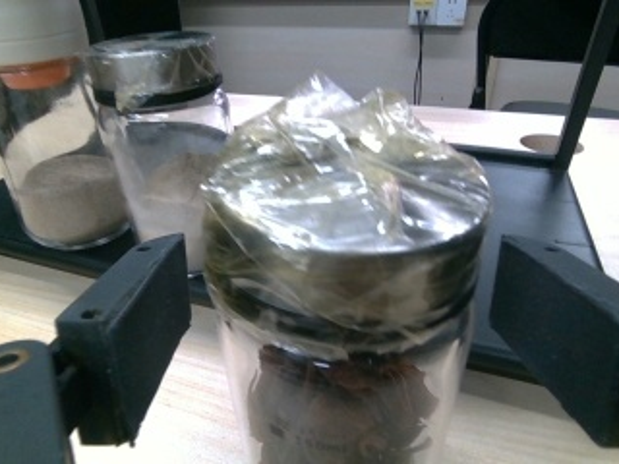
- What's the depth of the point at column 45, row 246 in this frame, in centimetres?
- That's 24 centimetres.
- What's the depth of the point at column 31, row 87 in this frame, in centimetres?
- That's 20 centimetres.
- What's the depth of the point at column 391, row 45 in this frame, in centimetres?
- That's 172 centimetres.
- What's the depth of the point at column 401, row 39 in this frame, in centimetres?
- That's 169 centimetres.
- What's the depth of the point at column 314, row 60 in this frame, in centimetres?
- That's 186 centimetres.
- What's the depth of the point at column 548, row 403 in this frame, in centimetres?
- That's 17 centimetres.
